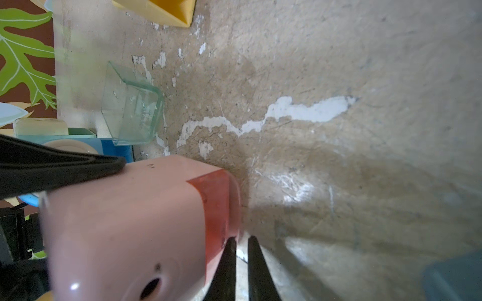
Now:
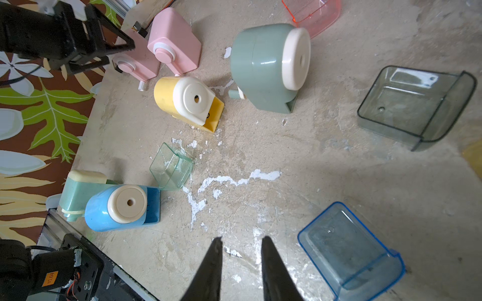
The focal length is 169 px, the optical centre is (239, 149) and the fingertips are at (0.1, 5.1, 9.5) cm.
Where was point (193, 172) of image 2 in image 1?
[167, 112]
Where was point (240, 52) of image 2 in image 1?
out of view
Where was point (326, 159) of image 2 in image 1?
out of view
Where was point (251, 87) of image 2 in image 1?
out of view
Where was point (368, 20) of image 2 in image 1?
out of view
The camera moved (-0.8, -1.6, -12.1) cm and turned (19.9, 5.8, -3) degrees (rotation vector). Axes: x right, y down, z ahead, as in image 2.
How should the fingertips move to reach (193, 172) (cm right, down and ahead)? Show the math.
In image 1: (167, 112)
Lens distortion: small
Corrected for the turn = (167, 112) rotated by (-19.9, -5.8, 3) degrees = (148, 167)
Shift in x = 148 - 193 = -45 px
Pixels from centre = 148 - 239 = -91 px
Depth = (focal length * move right - pixels from centre * move ahead) / shift = (169 * (-0.8) - (-91) * (-12.1)) / (-45) = (-135.2 - 1101.1) / (-45) = -1236.3 / (-45) = 27.5 cm
Right of the camera: about -7.5 cm
Down from the camera: about 3.4 cm
Offset = (right, down, depth) - fingertips = (-7.5, 3.4, 27.5) - (0.1, 5.1, 9.5) = (-7.6, -1.7, 18.0) cm
Between the fingers? no
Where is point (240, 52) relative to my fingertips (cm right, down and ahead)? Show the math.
In image 1: out of view, so can't triangulate
Estimated depth: about 16.2 cm
Right of the camera: about 0.1 cm
Down from the camera: about -8.7 cm
Offset = (right, down, depth) - fingertips = (0.1, -8.7, 16.2) - (0.1, 5.1, 9.5) = (0.0, -13.8, 6.7) cm
Between the fingers? no
